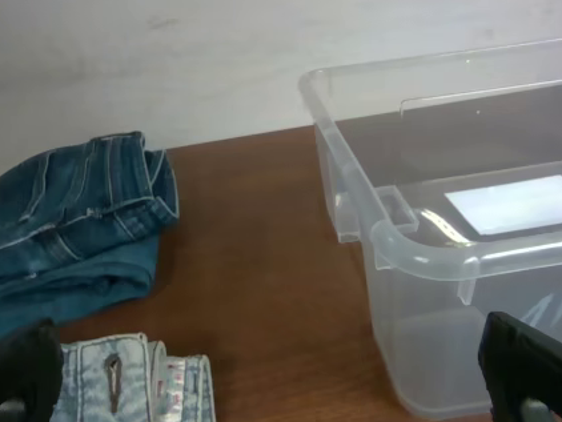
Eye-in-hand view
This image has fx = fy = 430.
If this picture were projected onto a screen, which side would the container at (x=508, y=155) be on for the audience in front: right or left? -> right
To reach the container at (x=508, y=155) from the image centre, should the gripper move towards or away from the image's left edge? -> away from
